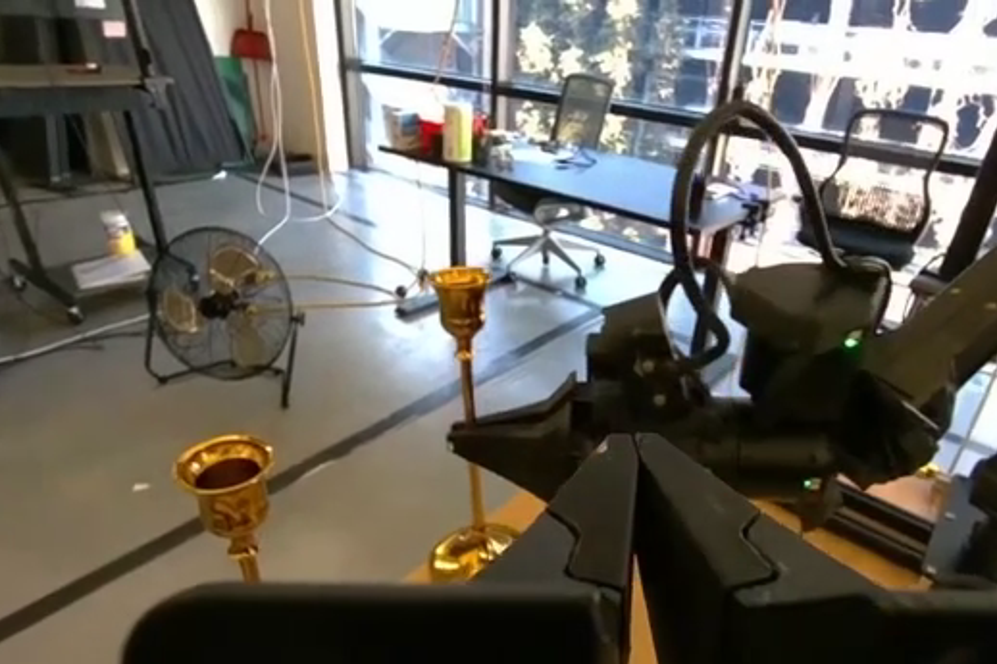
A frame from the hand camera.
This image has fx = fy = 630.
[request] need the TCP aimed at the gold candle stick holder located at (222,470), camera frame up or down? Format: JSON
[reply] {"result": "down"}
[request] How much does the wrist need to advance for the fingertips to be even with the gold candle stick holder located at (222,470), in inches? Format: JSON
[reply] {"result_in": 4.5}
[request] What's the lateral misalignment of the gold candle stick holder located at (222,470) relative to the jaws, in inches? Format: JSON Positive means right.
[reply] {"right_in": -5.8}
